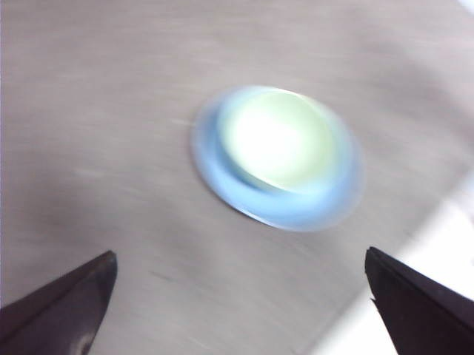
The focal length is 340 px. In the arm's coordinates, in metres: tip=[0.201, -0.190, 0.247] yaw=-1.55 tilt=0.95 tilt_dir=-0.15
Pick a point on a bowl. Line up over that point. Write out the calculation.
Bowl: at (281, 137)
Spot straight below the gripper: (185, 340)
Gap right in the image ≈ 0.093 m
Gap up in the image ≈ 0.225 m
Image right, in the arm's axes = (cos(yaw), sin(yaw)) = (cos(-1.55), sin(-1.55)) = (0.021, -1.000)
Image up, in the arm's axes = (-sin(yaw), cos(yaw)) = (1.000, 0.021)
Move = gap right × image right + gap up × image up = 0.093 × (0.021, -1.000) + 0.225 × (1.000, 0.021) = (0.227, -0.088) m
Goal = tip + move = (0.201, -0.190) + (0.227, -0.088) = (0.428, -0.278) m
Length of the move = √(0.227² + (-0.088)²) = 0.243 m
Lined up before the move (within 0.02 m)? 0.243 ≥ 0.02, so no
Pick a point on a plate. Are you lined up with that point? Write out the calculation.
Plate: at (222, 170)
Spot straight below the gripper: (185, 340)
Gap right in the image ≈ 0.025 m
Gap up in the image ≈ 0.181 m
Image right, in the arm's axes = (cos(yaw), sin(yaw)) = (cos(-1.55), sin(-1.55)) = (0.021, -1.000)
Image up, in the arm's axes = (-sin(yaw), cos(yaw)) = (1.000, 0.021)
Move = gap right × image right + gap up × image up = 0.025 × (0.021, -1.000) + 0.181 × (1.000, 0.021) = (0.182, -0.021) m
Goal = tip + move = (0.201, -0.190) + (0.182, -0.021) = (0.383, -0.211) m
Length of the move = √(0.182² + (-0.021)²) = 0.183 m
Lined up (within 0.02 m)? 0.183 ≥ 0.02, so no
